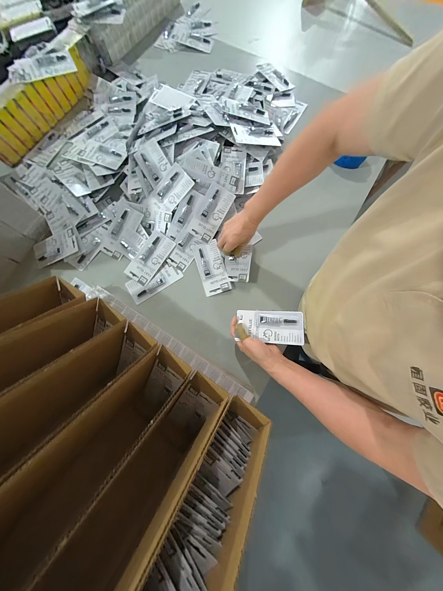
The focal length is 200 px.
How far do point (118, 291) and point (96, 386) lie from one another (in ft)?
0.856

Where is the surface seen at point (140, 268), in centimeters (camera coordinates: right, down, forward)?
(-23.9, -8.0, 59.0)

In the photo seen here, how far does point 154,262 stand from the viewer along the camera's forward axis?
0.593 metres

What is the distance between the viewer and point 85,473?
1.213 ft

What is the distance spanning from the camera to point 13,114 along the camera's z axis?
0.617 metres

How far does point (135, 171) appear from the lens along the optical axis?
0.595 meters

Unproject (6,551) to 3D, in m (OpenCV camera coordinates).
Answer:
(-0.285, 0.339, 0.264)

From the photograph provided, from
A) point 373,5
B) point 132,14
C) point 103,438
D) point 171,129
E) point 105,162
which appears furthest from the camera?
point 373,5

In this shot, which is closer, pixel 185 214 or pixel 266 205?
pixel 266 205

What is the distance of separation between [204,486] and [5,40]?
1.615 meters

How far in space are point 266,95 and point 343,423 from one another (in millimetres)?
992

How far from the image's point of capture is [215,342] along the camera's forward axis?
21.99 inches

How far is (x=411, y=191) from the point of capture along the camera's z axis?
7.96 inches

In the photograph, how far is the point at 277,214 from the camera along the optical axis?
62.9 cm

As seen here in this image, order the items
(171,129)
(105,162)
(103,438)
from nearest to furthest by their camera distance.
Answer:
1. (103,438)
2. (171,129)
3. (105,162)

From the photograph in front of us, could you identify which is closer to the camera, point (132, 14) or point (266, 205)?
point (266, 205)

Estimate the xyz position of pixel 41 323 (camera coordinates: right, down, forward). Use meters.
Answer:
(-0.320, 0.049, 0.354)

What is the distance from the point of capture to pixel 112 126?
2.279 feet

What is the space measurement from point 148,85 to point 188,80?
0.491ft

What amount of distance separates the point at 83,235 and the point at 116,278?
0.538ft

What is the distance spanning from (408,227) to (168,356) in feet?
1.377

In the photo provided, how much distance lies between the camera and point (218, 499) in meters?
0.312
